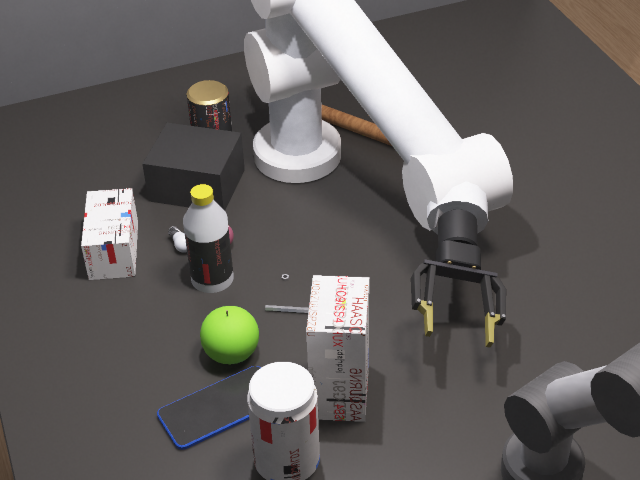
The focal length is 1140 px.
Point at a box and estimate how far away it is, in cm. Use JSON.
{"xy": [110, 234], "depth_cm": 162.8}
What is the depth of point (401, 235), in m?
1.714
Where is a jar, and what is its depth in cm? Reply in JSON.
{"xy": [284, 422], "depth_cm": 129.8}
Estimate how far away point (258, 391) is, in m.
1.308
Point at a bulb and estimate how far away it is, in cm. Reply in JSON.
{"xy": [178, 239], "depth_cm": 168.1}
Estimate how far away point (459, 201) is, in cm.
153.0
